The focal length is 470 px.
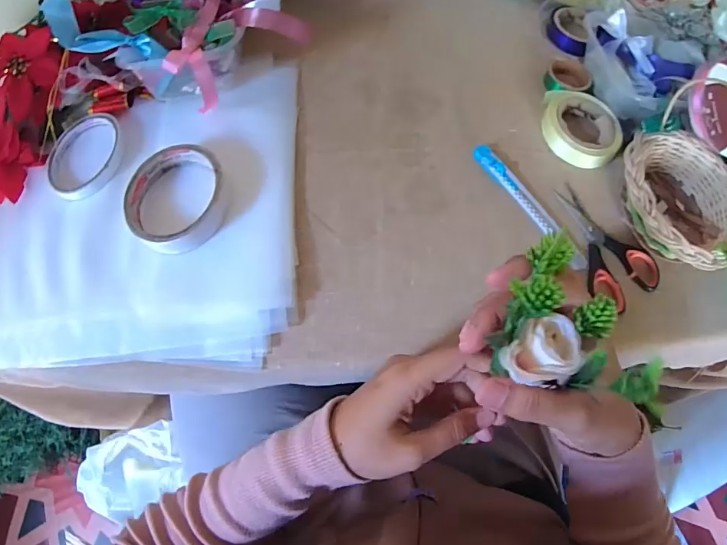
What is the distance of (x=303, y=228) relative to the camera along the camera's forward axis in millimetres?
359

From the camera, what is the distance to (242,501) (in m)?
0.28

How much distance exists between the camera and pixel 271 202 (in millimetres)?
358

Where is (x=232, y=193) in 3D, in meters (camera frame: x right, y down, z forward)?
(-0.104, -0.062, 0.358)

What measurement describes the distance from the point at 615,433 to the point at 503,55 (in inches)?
14.17

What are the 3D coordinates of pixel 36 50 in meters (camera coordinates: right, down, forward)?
(-0.307, -0.206, 0.321)

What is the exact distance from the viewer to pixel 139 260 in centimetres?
34.7

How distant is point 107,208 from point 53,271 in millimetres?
73

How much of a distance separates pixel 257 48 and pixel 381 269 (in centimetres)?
25.8

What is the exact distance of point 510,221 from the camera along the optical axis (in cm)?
35.8

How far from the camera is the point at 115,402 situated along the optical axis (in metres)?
0.60

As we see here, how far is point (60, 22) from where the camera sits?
307mm

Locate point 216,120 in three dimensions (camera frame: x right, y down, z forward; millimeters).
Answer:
(-131, -134, 387)

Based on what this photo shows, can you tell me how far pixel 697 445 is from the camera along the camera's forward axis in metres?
0.75

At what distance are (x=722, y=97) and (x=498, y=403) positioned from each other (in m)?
0.35

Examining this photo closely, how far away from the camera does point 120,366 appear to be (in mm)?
330
